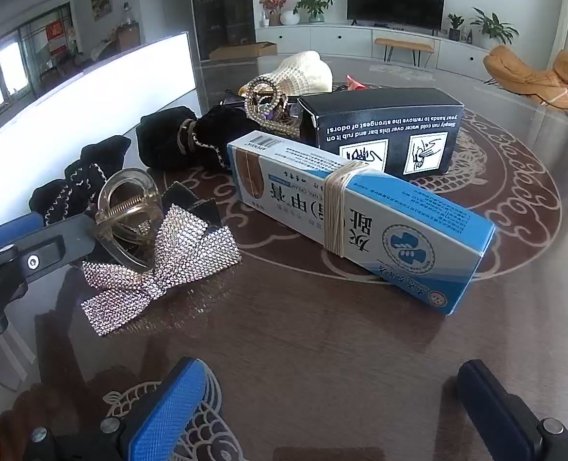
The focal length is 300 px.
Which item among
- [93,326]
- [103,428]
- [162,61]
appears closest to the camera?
[103,428]

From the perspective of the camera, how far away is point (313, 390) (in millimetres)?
102

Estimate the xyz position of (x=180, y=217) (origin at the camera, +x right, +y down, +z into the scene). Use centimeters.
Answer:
(-4.8, -0.7, 13.1)

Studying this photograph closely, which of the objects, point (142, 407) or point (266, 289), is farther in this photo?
point (266, 289)

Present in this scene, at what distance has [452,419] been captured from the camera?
83 mm

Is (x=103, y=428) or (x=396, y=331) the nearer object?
(x=103, y=428)

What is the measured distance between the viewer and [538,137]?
258 millimetres

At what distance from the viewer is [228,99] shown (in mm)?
279

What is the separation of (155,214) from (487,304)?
0.539 feet

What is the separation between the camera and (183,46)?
375 millimetres

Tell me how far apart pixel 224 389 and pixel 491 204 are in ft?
0.64

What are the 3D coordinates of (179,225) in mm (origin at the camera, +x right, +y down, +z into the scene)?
(-48, -3, 131)

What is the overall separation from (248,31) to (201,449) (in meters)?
3.46

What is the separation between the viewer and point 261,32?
2.62 meters

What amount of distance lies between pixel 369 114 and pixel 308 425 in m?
0.15

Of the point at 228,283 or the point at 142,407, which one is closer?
the point at 142,407

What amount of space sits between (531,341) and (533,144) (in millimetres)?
270

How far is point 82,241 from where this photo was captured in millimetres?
109

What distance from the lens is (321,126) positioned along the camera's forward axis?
14.6cm

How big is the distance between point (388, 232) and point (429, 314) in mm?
43

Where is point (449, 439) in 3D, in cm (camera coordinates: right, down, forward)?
(6.0, 7.7, 7.7)

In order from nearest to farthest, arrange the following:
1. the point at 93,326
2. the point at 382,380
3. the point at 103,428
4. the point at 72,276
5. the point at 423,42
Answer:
the point at 103,428, the point at 382,380, the point at 93,326, the point at 72,276, the point at 423,42

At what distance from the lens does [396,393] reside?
0.313 feet
